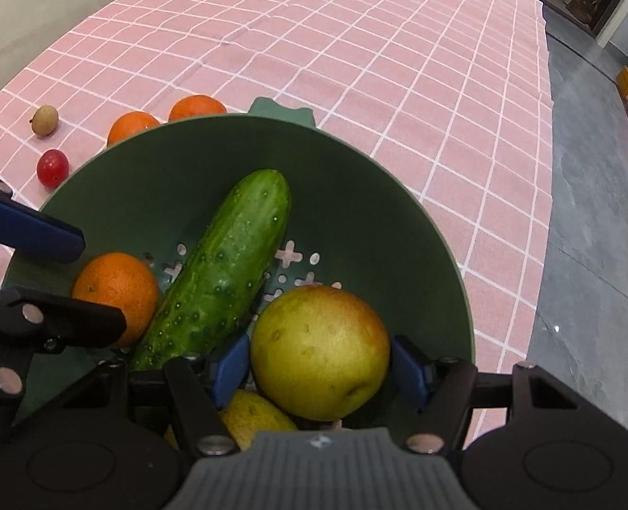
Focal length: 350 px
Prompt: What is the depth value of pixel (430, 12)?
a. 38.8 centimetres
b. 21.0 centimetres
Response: a. 38.8 centimetres

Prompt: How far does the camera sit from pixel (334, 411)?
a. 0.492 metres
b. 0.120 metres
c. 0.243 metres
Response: b. 0.120 metres

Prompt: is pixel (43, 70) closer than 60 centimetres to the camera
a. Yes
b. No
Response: a. Yes

